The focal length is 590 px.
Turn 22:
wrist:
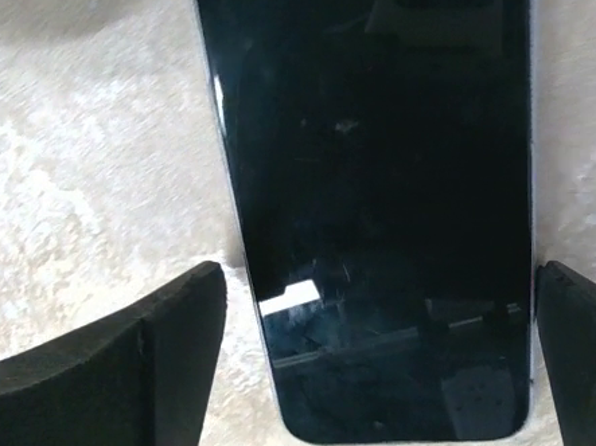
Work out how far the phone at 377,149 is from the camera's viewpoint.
Around 5.3 in

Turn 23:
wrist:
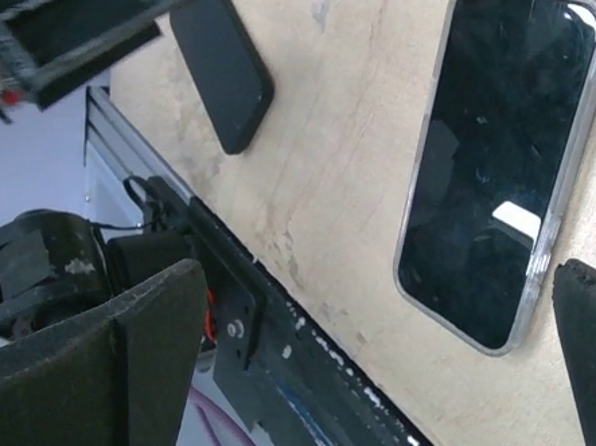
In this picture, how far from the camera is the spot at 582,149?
Around 8.0 in

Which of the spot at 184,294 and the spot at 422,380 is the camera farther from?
The spot at 422,380

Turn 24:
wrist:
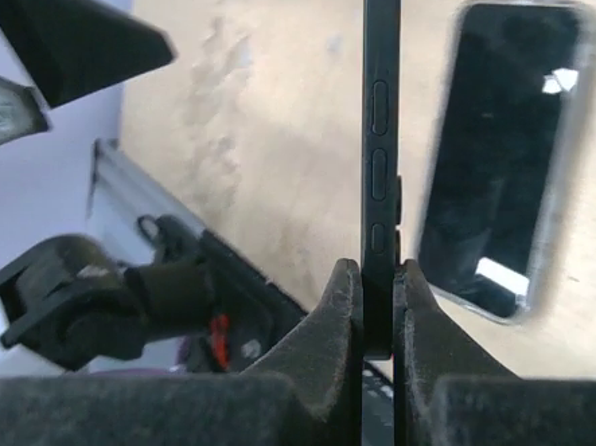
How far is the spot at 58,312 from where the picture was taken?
Around 15.9 in

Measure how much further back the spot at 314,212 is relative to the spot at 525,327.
Around 5.1 in

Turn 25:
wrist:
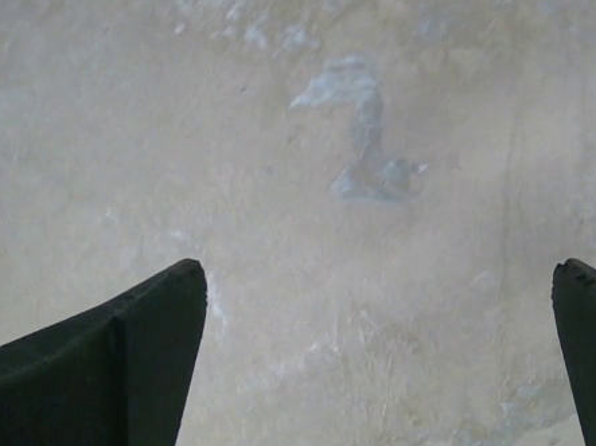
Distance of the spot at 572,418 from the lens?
Around 9.3 in

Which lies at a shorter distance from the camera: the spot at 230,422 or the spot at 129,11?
The spot at 129,11

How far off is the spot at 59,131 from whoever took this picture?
Around 9.3 in

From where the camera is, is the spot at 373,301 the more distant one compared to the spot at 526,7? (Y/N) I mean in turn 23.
Y

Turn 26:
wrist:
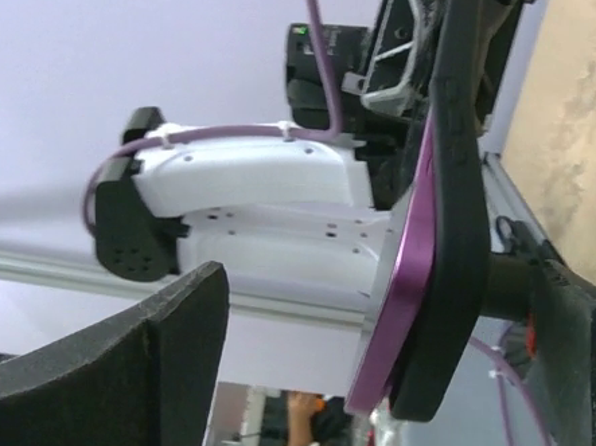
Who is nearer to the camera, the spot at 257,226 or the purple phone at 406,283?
The purple phone at 406,283

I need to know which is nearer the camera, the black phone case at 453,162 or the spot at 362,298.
The black phone case at 453,162

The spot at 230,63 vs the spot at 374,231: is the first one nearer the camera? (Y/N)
N

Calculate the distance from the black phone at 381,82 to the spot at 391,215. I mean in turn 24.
Around 1.1 in

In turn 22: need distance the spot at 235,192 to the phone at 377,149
Around 1.5 in

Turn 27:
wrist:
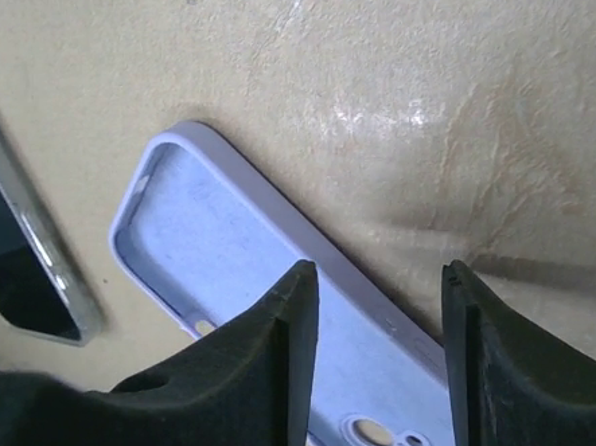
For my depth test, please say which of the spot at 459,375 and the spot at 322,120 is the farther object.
The spot at 322,120

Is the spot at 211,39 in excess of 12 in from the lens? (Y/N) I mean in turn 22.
N

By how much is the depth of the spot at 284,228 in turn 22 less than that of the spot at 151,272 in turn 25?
3.9 in

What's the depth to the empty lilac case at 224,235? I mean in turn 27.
Around 7.7 in

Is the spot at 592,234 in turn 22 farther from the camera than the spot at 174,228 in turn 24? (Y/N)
N

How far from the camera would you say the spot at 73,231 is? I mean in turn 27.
Around 10.1 in

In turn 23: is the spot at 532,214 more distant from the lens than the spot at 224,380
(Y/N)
N

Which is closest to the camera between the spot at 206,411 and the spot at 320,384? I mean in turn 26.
The spot at 206,411

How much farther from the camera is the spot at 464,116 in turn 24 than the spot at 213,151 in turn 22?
5.2 in

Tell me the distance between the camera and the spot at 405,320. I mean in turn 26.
Around 5.1 in

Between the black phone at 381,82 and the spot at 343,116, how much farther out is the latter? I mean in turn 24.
Around 9.9 in

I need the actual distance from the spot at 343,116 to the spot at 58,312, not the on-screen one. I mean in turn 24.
Around 8.8 in

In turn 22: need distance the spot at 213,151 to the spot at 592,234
Around 3.8 in

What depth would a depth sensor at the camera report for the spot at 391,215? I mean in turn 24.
Around 4.9 in

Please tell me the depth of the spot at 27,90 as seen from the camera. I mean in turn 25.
Around 9.3 in

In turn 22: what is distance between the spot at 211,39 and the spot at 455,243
Around 2.9 in

